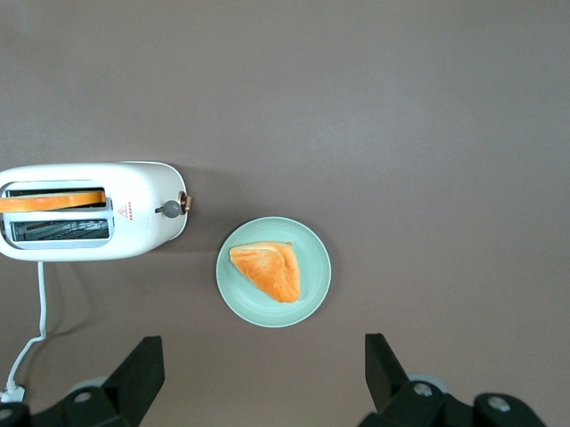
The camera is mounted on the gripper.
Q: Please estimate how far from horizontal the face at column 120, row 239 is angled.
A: 3 degrees
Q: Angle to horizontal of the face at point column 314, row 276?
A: 11 degrees
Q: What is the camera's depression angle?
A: 83 degrees
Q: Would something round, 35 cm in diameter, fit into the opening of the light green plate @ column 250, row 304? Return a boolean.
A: False
